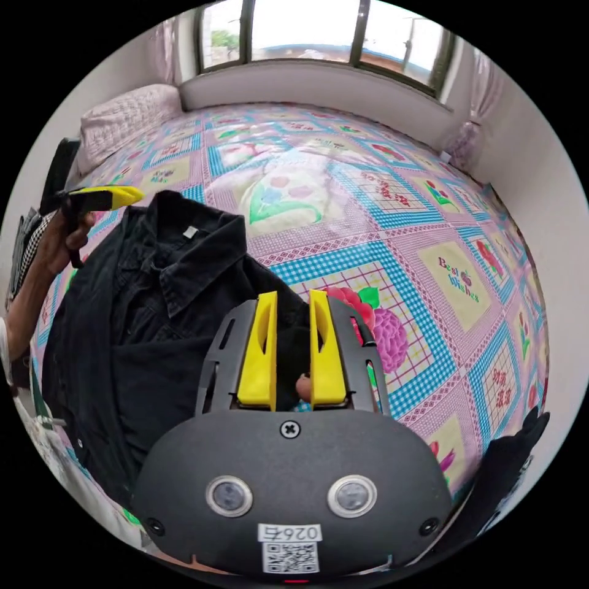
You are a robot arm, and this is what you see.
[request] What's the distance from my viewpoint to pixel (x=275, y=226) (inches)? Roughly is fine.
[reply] The distance from the camera to pixel (x=275, y=226) is 12in.
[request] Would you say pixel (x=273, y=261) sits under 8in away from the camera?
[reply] no
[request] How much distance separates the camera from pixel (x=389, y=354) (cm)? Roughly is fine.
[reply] The distance between the lens and pixel (x=389, y=354) is 23cm.
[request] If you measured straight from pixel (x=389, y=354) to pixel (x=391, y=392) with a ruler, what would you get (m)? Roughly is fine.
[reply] The estimated distance from pixel (x=391, y=392) to pixel (x=389, y=354) is 0.06m.
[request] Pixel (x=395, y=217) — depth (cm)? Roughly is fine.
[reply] Pixel (x=395, y=217) appears at a camera distance of 36cm.
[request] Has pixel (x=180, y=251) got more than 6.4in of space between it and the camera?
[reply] yes
